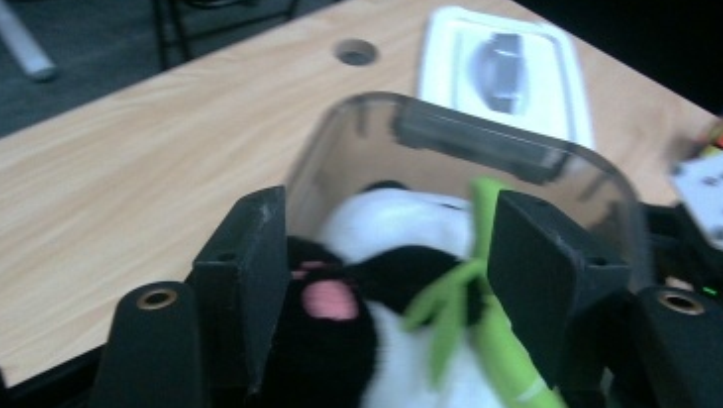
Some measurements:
pixel <14, 222> camera range: 0.305 m
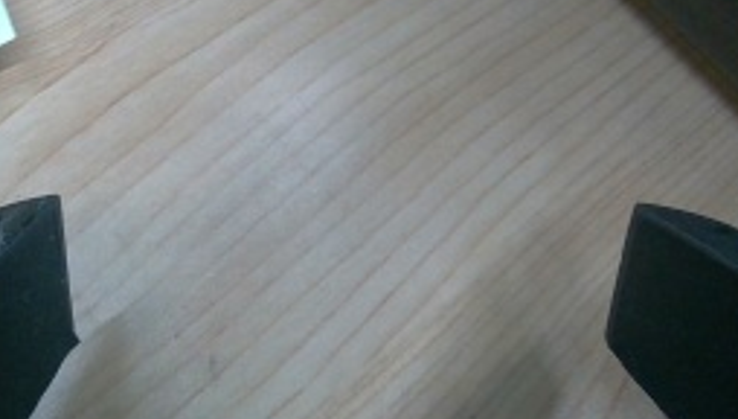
pixel <355, 411> camera range: 0.106 m
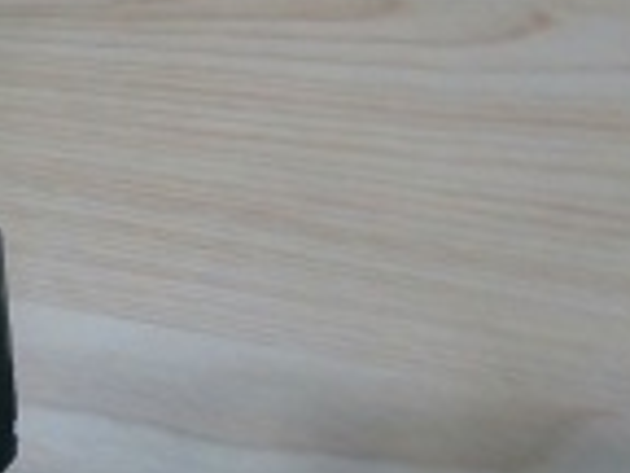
pixel <325, 137> camera range: 0.190 m
